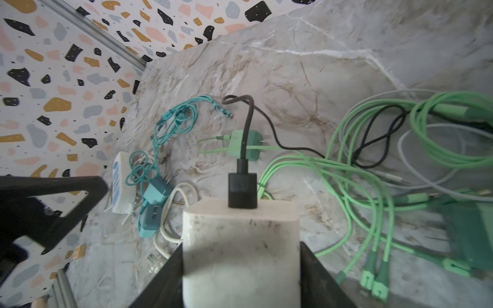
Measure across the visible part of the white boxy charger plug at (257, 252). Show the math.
True size ≈ 5.0 cm
Opposite edges: (183, 252), (300, 252)
Size in pixels = 300 − 183 = 117 px
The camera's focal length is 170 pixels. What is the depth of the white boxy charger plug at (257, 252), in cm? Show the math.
Depth = focal length × true size ÷ size in pixels = 170 × 5.0 ÷ 117 = 7.3 cm
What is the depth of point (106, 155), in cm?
64.3
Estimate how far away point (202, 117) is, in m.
0.38
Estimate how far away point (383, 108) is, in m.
0.19
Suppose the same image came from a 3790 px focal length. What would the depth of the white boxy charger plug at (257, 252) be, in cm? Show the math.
Depth = focal length × true size ÷ size in pixels = 3790 × 5.0 ÷ 117 = 162.0 cm
